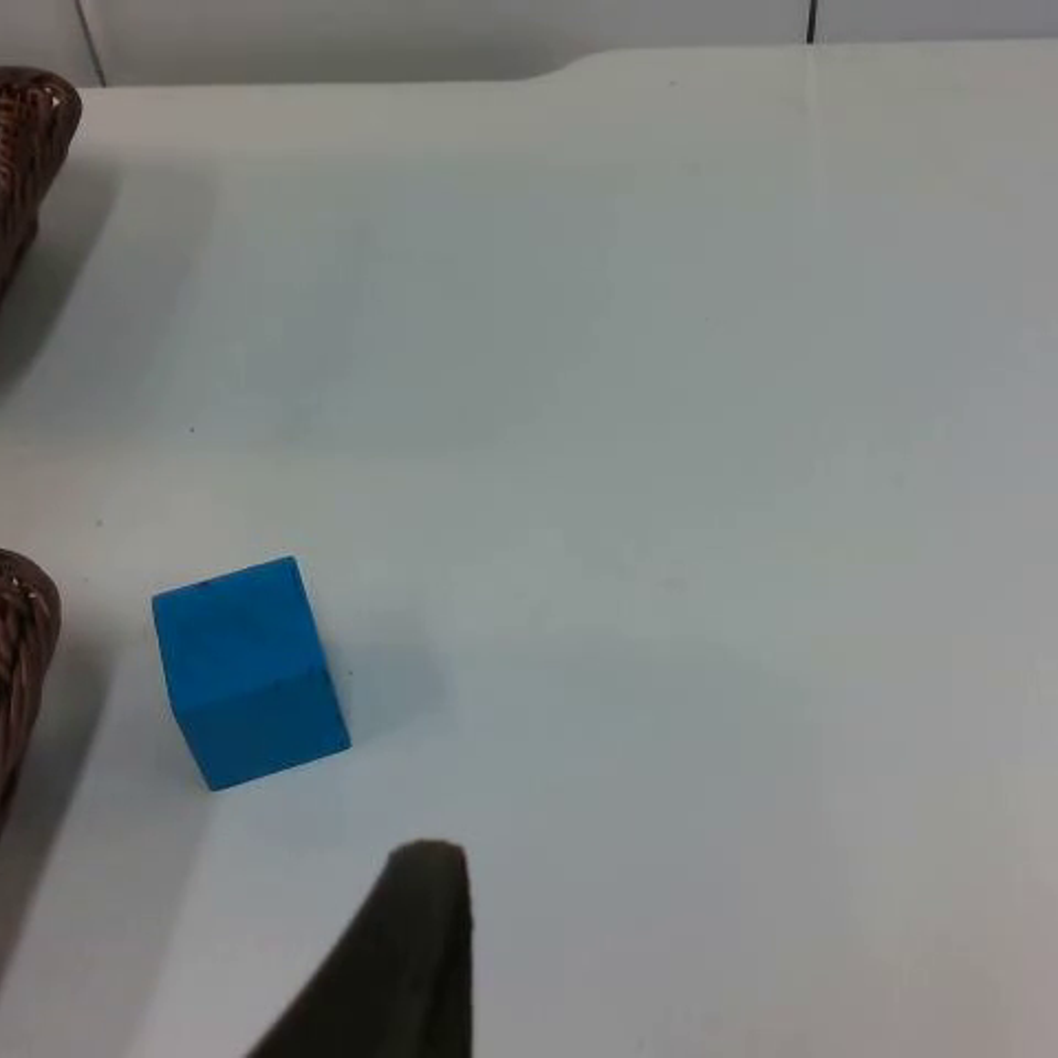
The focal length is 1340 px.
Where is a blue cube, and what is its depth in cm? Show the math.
Location: (247, 673)
Opposite edges: (217, 578), (275, 772)
Span in pixels = √((275 - 217)² + (772 - 578)²) = 202 px
True span ≈ 6.7 cm
Distance = focal length × true span / span in pixels = 1340 × 6.7 / 202 = 44.4 cm
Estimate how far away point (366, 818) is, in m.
0.434
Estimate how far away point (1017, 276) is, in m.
0.586
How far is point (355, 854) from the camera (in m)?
0.426
